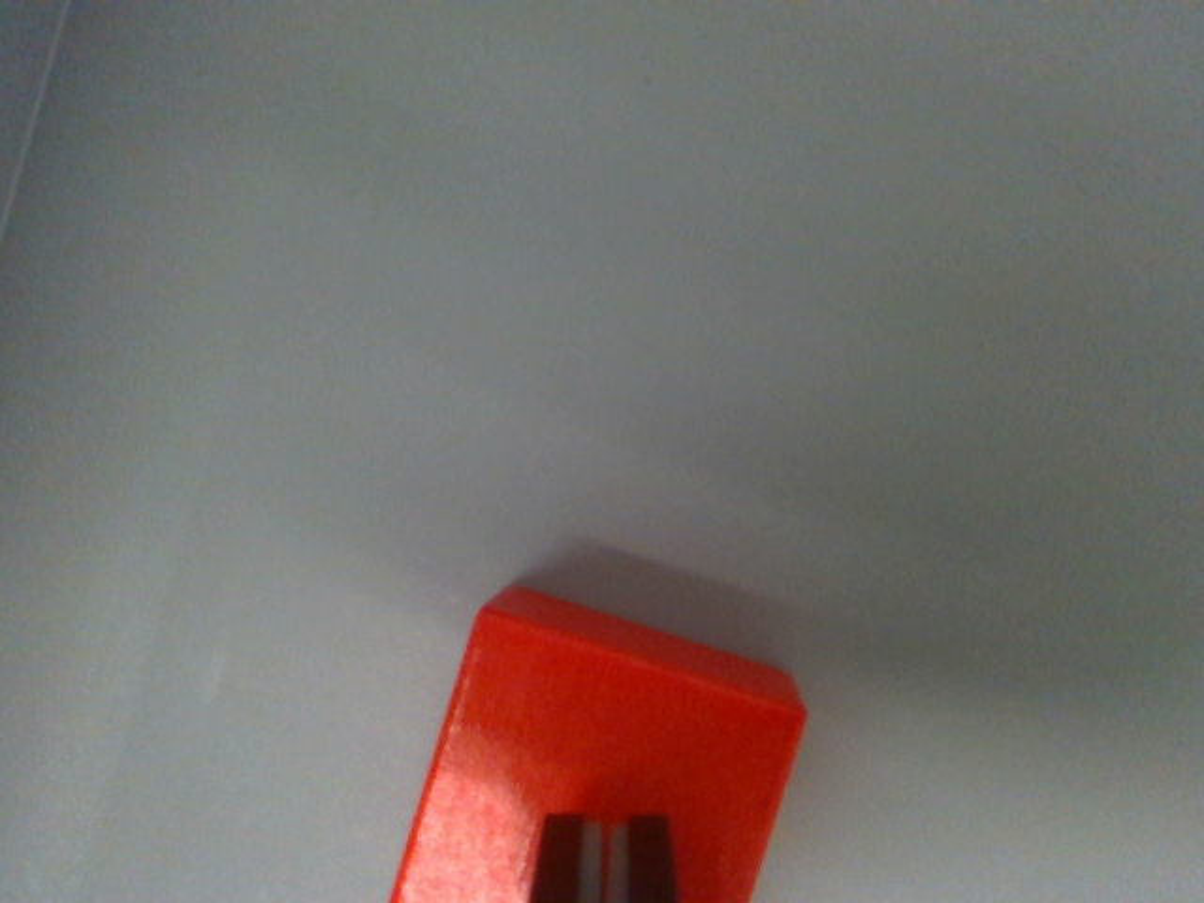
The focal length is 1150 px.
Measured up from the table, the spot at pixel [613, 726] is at 2.1 centimetres.
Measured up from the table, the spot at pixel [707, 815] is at 2.1 centimetres.
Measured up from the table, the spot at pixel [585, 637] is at 1.8 centimetres.
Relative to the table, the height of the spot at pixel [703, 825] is 2.1 centimetres.
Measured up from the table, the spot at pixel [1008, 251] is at 0.0 centimetres.
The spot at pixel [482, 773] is 2.0 centimetres above the table.
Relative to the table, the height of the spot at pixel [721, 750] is 2.0 centimetres.
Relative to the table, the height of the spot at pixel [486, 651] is 2.0 centimetres.
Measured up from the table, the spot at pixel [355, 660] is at 0.0 centimetres.
